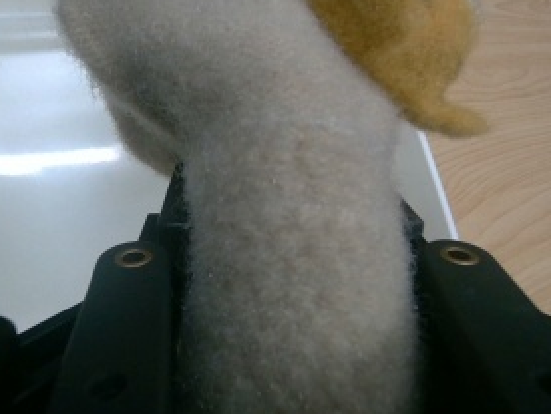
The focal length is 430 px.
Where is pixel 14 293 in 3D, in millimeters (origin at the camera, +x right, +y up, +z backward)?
(-125, -42, -197)

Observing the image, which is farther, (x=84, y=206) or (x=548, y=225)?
(x=548, y=225)

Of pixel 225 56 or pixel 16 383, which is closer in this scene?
pixel 16 383

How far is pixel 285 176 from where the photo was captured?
7.2 centimetres

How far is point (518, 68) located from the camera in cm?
37.1

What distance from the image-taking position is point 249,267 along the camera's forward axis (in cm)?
6.8

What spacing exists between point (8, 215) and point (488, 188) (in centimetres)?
30.9

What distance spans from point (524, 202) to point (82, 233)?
1.000 ft

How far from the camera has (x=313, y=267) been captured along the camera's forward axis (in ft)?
0.22

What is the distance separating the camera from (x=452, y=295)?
7.0 centimetres

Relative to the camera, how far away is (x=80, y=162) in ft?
0.73

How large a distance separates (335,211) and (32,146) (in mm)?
203

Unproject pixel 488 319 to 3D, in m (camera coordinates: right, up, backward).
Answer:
(0.030, -0.016, -0.065)

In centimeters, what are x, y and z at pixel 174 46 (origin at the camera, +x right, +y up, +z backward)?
(-2.0, 3.2, -8.3)

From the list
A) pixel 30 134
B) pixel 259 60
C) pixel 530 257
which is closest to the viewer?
pixel 259 60

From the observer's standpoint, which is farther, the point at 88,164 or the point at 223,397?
the point at 88,164

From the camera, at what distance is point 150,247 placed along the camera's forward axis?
0.08m

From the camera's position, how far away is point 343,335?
64 mm

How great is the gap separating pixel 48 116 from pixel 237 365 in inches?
8.31

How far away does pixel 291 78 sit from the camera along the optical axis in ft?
0.26

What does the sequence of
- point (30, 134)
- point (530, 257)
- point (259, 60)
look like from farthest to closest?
point (530, 257)
point (30, 134)
point (259, 60)

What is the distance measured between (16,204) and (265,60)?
0.18 metres

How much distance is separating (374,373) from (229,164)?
40mm
